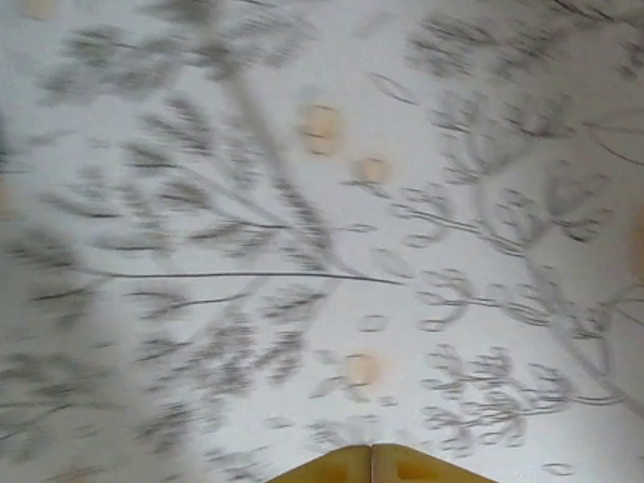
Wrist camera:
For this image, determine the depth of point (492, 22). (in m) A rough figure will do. 0.15 m.
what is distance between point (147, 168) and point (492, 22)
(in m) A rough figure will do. 0.11 m.
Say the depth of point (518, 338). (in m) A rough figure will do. 0.15 m.
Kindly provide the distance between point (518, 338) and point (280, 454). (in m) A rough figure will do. 0.07 m.
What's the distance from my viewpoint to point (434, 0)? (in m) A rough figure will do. 0.16 m.
